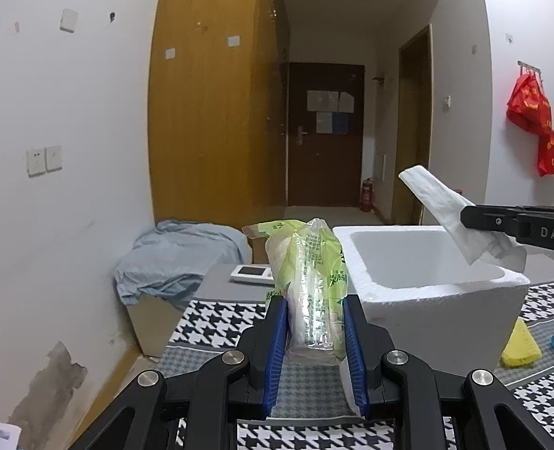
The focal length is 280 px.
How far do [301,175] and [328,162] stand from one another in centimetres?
41.9

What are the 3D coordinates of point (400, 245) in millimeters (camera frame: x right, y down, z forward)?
(158, 27, 339)

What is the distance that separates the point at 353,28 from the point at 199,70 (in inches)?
119.30

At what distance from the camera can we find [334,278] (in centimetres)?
12.7

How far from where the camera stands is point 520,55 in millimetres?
934

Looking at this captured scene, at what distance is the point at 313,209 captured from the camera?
3.868 metres

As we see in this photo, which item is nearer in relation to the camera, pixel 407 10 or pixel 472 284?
pixel 472 284

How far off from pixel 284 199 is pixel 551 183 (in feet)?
9.684

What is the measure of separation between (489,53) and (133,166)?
1.980 metres

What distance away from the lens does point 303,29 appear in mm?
3290

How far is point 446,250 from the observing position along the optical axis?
320 mm

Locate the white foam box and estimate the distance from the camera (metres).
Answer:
(442,302), 0.186 metres

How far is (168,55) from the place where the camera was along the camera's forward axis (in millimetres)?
1270

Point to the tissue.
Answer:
[449,212]

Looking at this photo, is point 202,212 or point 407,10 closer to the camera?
point 202,212

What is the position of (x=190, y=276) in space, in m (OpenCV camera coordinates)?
(-0.347, 0.203, 1.087)

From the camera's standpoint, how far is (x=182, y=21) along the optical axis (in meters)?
1.203

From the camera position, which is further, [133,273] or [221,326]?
[133,273]

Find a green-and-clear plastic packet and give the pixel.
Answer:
[309, 277]

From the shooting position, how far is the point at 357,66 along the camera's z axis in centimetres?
337.9
